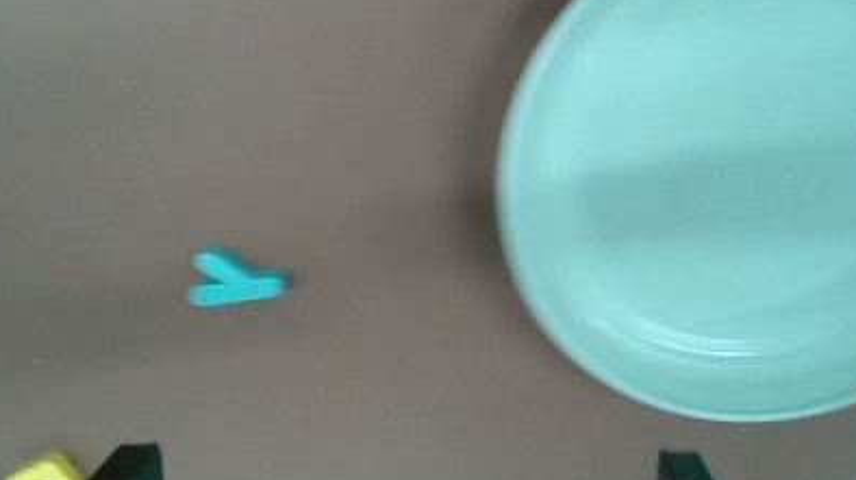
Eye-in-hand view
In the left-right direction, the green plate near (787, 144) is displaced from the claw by 0.128 meters to the right.
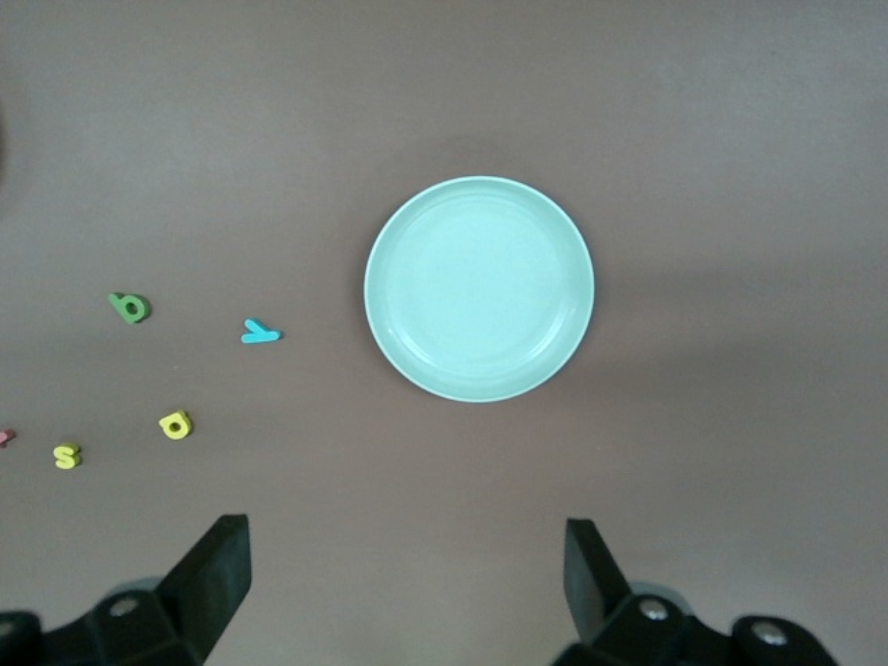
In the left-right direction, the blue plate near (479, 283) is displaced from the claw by 0.043 meters to the right.
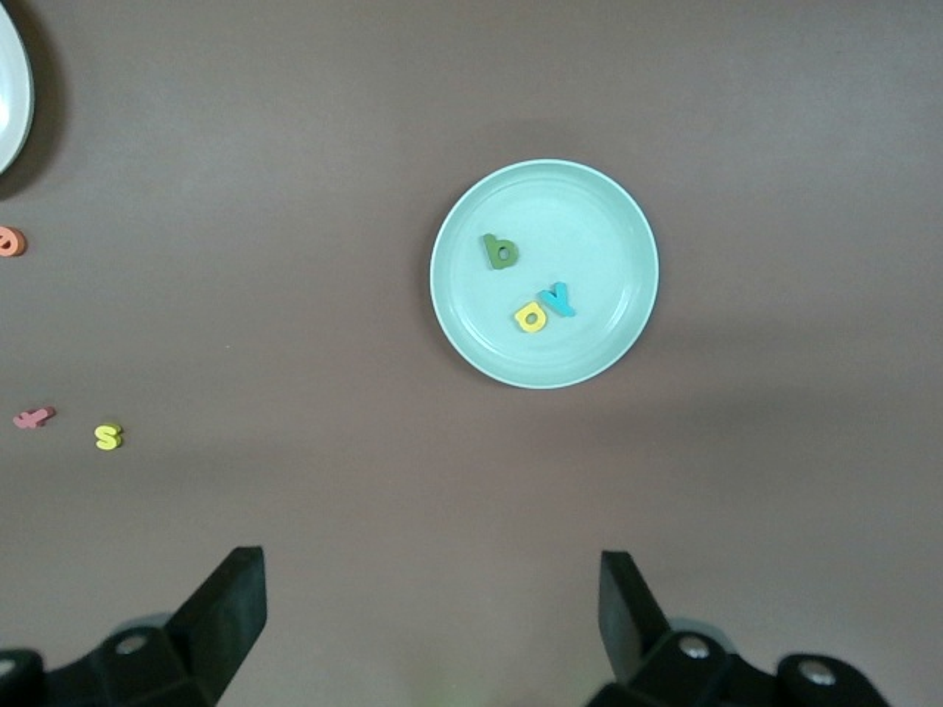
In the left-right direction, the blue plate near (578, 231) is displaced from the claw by 0.105 meters to the right.
